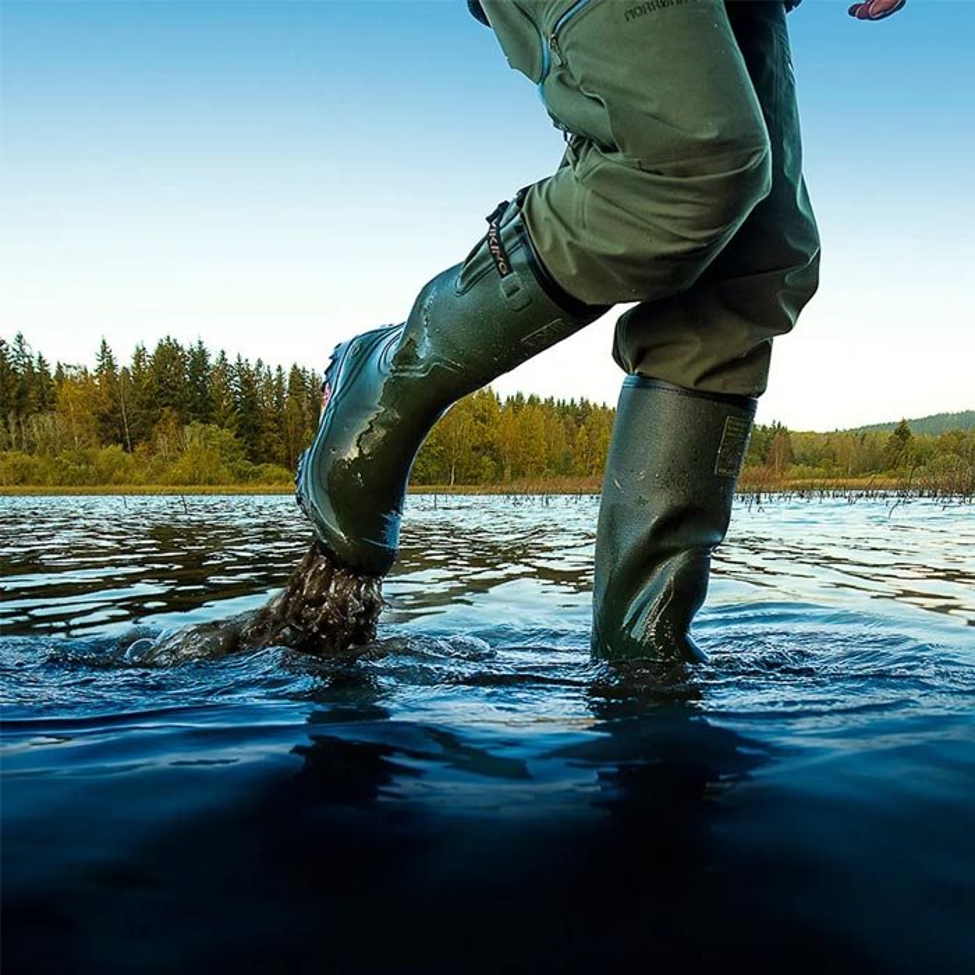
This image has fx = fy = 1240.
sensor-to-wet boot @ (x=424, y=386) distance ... 127 cm.
